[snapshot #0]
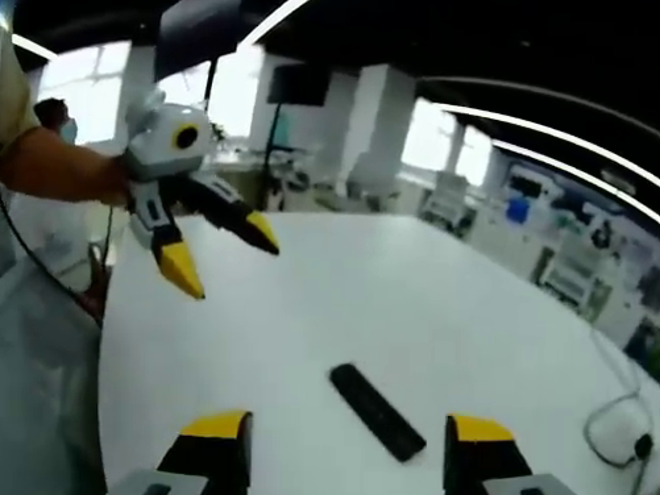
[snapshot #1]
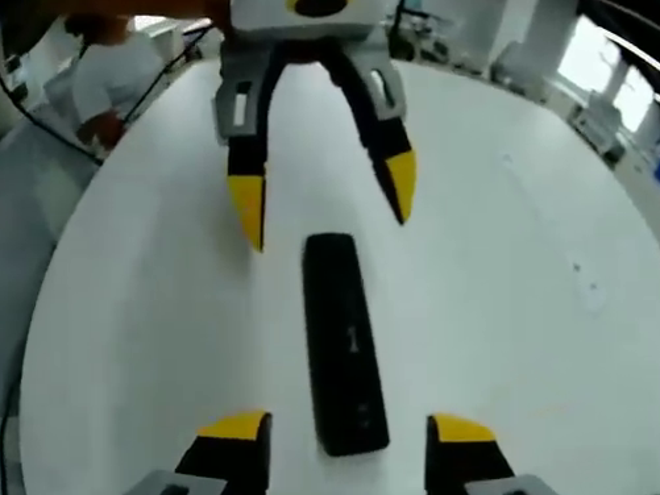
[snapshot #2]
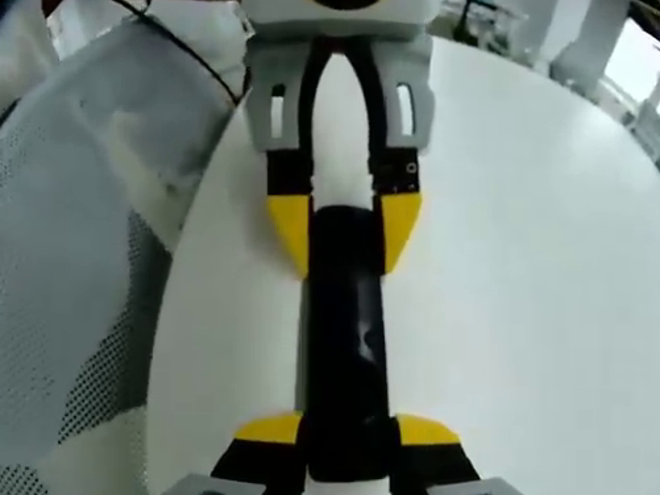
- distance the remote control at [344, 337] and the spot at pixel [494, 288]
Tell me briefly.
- ~0.10 m
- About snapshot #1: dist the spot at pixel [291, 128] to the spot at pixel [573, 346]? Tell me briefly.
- I'd say 0.39 m.
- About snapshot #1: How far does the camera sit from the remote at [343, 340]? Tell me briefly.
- Somewhere near 0.16 m.
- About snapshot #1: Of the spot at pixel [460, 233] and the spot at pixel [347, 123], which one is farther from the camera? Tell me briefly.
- The spot at pixel [347, 123] is more distant.
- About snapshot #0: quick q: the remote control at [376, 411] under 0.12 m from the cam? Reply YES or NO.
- NO
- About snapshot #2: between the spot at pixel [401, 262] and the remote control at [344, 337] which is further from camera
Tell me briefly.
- I think the spot at pixel [401, 262].
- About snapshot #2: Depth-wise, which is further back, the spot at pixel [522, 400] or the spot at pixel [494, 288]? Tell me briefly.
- The spot at pixel [494, 288], by depth.
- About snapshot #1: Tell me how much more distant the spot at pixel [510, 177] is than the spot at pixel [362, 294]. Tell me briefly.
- 0.13 m farther.
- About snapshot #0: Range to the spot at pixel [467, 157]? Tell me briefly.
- 4.60 m or so.
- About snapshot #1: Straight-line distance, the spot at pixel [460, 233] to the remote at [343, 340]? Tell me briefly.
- It's about 0.15 m.
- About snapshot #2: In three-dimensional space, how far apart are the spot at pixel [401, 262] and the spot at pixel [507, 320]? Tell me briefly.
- Straight line: 0.08 m.
